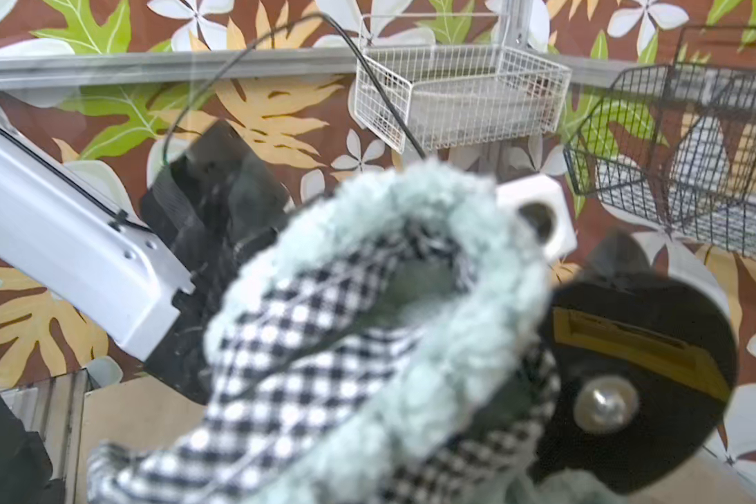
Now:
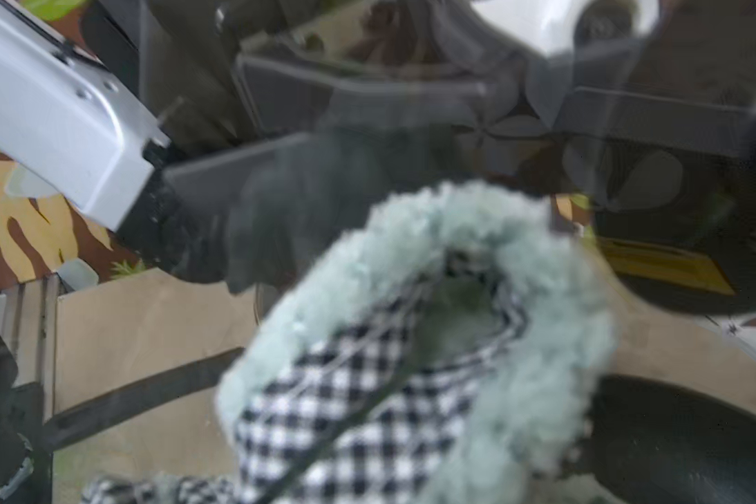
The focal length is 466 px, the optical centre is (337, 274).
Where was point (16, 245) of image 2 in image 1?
[54, 342]
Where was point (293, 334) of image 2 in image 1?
moved
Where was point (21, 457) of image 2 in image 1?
out of view
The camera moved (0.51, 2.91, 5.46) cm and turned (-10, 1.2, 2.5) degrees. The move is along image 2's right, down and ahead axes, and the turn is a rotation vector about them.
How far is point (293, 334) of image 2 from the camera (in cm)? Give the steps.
Match in image 1: it moved, so can't triangulate
Estimated depth ≈ 6.4 cm
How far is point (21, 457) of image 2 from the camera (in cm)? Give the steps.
Match in image 1: out of view, so can't triangulate
Estimated depth ≈ 42.1 cm
